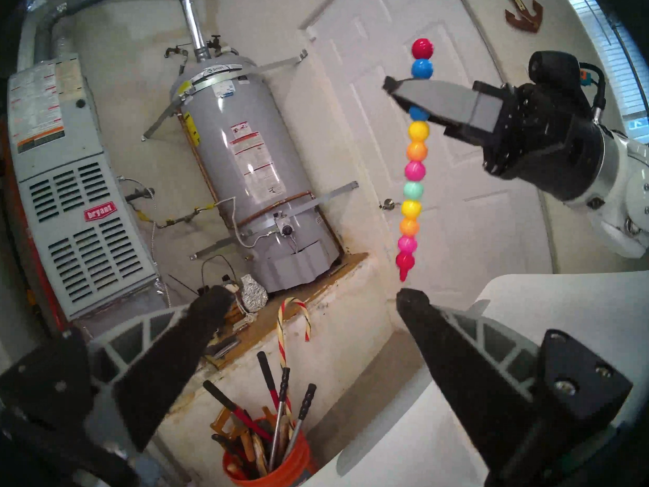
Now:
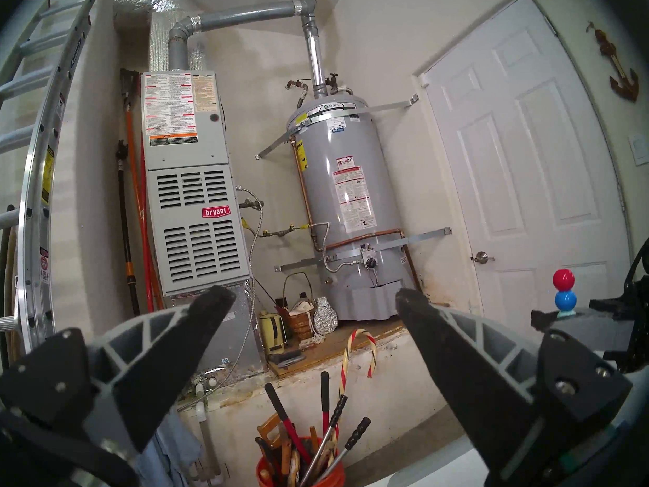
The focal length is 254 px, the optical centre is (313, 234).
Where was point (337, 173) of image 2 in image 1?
[235, 142]
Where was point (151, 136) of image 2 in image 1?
[18, 143]
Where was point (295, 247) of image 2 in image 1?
[207, 229]
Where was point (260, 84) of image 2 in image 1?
[135, 57]
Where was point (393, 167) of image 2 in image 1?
[293, 128]
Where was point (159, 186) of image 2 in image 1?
[33, 197]
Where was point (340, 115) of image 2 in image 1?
[227, 78]
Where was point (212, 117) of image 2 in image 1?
[78, 104]
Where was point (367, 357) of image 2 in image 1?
[302, 322]
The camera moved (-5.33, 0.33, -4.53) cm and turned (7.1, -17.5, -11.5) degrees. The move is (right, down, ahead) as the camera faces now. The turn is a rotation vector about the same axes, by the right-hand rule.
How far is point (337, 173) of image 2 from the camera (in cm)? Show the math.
Match in image 1: (235, 142)
Lens distortion: small
Corrected for the turn = (235, 142) rotated by (-7.1, 17.5, 11.5) degrees = (331, 174)
Parallax in x = 331 - 337 = -6 px, too small to triangulate
Depth ~ 153.9 cm
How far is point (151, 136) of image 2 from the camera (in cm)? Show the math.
Match in image 1: (18, 143)
Lens distortion: too large to triangulate
Depth ~ 99.4 cm
